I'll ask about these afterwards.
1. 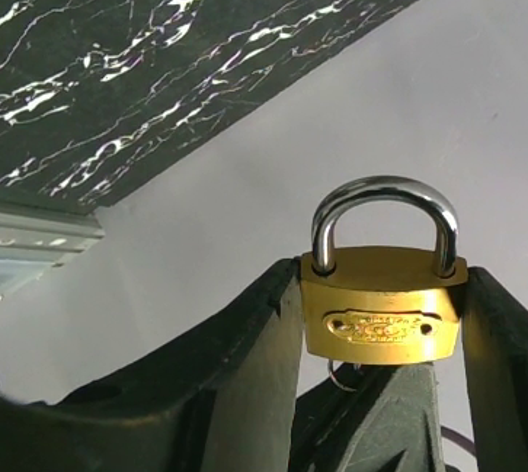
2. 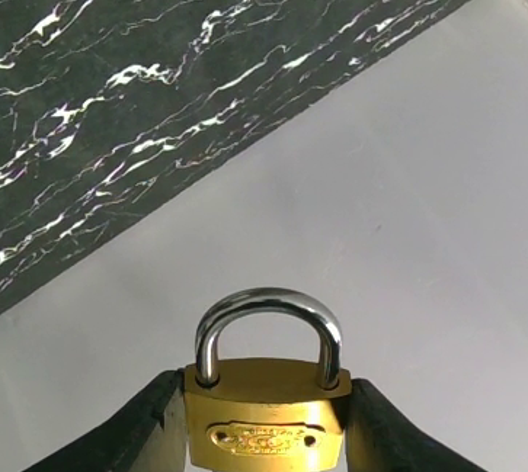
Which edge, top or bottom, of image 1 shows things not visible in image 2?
bottom

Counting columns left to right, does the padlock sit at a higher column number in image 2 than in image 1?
no

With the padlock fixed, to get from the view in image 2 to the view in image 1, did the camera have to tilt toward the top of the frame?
no

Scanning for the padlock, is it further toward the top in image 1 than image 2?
yes

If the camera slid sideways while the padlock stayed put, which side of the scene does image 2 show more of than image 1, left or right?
right

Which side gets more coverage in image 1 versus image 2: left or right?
left

